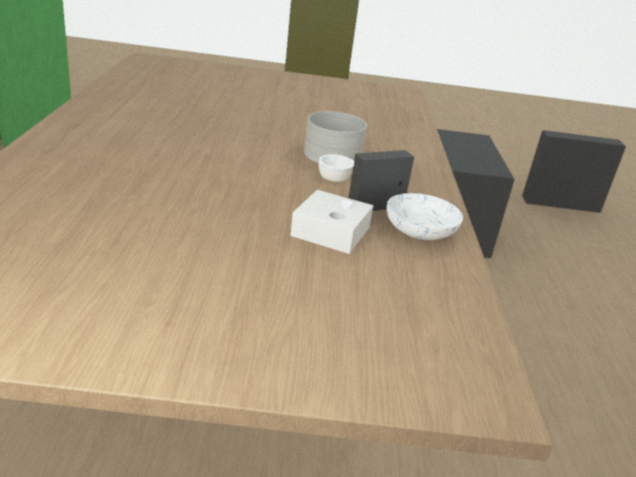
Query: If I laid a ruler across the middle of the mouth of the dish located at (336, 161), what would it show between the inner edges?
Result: roughly 65 millimetres
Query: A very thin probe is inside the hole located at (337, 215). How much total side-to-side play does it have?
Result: roughly 28 millimetres
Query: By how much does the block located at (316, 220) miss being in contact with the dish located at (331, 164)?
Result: roughly 143 millimetres
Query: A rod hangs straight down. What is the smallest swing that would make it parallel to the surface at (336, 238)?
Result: roughly 0 degrees
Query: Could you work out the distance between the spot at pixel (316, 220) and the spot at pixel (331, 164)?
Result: roughly 319 millimetres
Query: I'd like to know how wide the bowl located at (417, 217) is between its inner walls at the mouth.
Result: roughly 131 millimetres
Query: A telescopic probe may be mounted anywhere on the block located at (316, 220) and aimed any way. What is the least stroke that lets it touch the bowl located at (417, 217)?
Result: roughly 27 millimetres
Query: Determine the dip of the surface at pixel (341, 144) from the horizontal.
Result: roughly 90 degrees
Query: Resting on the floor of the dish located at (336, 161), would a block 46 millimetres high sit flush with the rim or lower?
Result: no
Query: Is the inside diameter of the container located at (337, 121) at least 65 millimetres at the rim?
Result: yes
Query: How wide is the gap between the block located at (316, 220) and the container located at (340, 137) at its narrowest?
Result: roughly 225 millimetres
